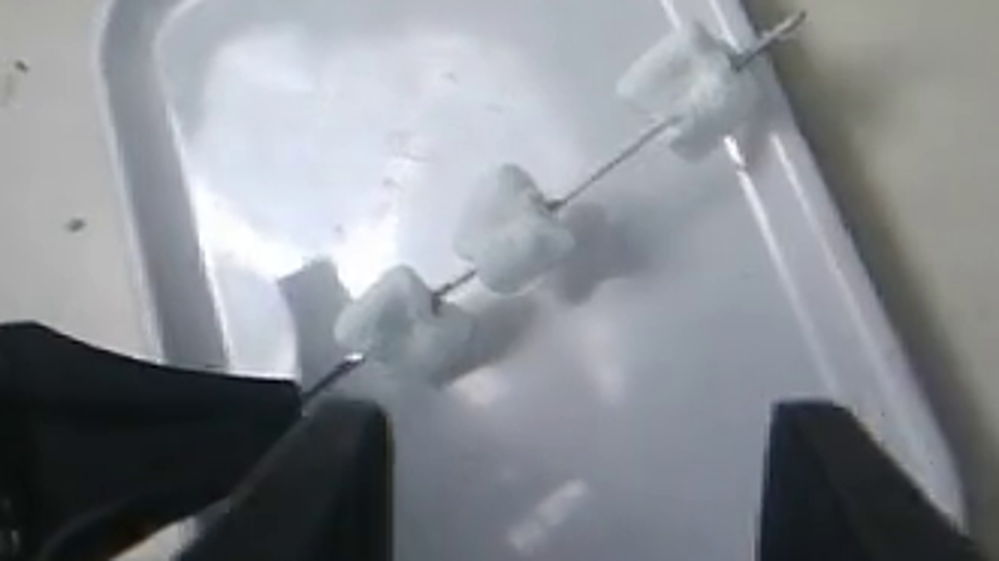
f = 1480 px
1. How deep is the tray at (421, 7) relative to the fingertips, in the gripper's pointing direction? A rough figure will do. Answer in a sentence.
The forward offset of the tray from the gripper's fingertips along the tool axis is 29 centimeters.
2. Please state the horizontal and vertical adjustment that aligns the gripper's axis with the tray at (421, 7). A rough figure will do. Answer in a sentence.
Move the gripper 4 centimeters to the left and 4 centimeters down.
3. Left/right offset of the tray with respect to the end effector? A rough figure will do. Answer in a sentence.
Laterally, the tray lies away from the gripper tips by 4 centimeters to the left.
